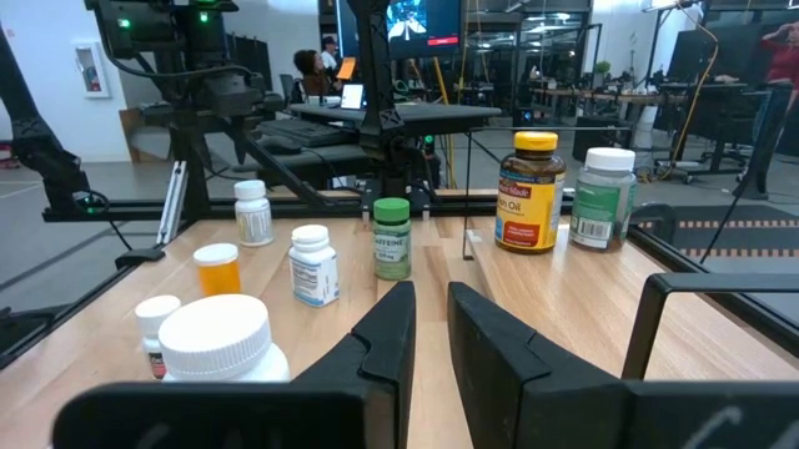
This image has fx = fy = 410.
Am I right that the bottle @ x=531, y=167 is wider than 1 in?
yes
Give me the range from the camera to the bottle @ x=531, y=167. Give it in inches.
17.5
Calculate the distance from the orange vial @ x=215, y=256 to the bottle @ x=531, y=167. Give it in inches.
13.9
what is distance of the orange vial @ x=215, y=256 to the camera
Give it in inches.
16.9
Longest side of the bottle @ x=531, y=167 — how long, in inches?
5.4
